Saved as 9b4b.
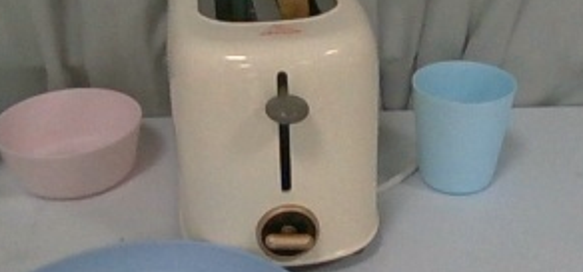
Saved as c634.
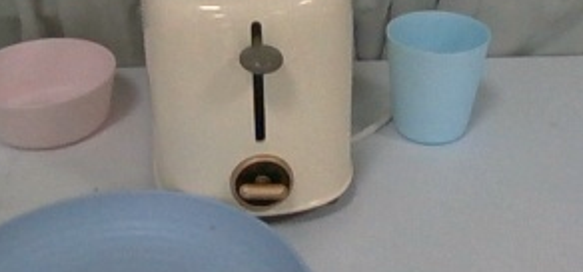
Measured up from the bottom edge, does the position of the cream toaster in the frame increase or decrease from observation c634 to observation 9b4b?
decrease
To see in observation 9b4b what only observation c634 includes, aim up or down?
down
